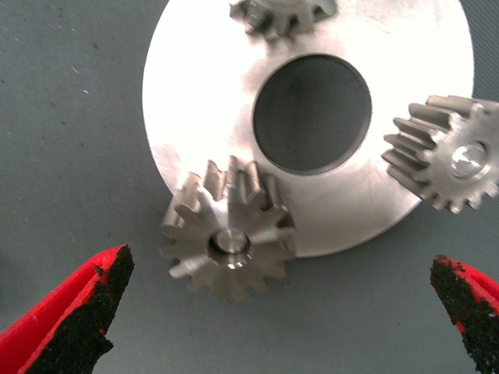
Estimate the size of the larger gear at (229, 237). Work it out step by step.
Actual span ≈ 5.5 cm
Edge pixels: (216, 166), (240, 297)
Span in the image = sqrt((240 - 216)^2 + (297 - 166)^2) = 133 px
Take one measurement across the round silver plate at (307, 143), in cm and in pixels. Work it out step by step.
Actual span ≈ 10.4 cm
Edge pixels: (307, 33), (307, 255)
Span in the image = 255 - 33 = 222 px
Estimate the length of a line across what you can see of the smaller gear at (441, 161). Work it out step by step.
Actual span ≈ 4.5 cm
Edge pixels: (441, 97), (441, 208)
Span in the image = 208 - 97 = 111 px
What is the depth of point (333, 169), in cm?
14.0
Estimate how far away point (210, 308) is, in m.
0.177
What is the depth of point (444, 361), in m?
0.216
